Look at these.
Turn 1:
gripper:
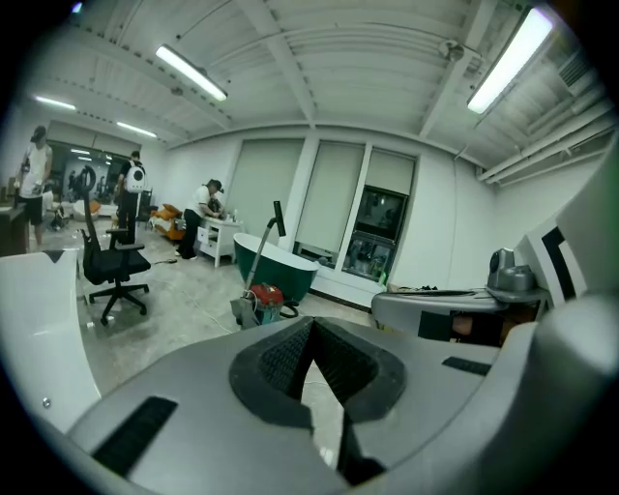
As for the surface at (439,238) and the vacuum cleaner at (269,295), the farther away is the surface at (439,238).
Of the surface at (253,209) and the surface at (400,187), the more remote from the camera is the surface at (253,209).
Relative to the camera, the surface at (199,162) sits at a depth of 9.4 feet.
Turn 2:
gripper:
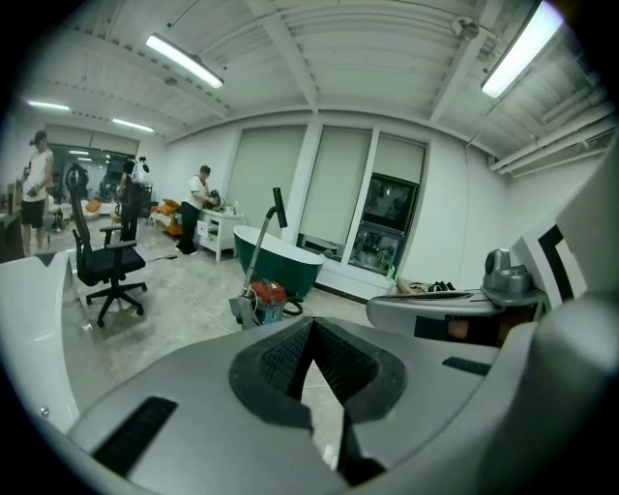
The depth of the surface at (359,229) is 7.0 feet.
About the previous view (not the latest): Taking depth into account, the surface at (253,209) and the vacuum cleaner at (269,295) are 6.7 feet apart.
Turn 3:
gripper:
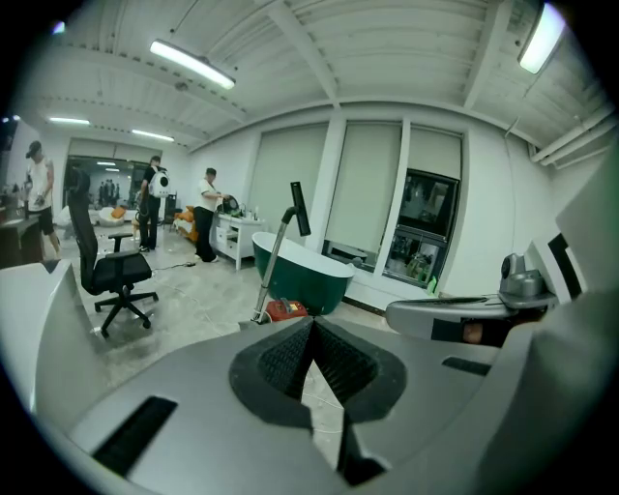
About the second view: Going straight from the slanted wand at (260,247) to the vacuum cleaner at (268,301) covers 1.3 feet.
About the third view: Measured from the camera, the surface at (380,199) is 5.6 feet away.
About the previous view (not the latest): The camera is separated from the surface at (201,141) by 8.7 feet.
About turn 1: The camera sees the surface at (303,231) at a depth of 8.0 feet.
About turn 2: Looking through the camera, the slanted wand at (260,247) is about 2.9 feet away.
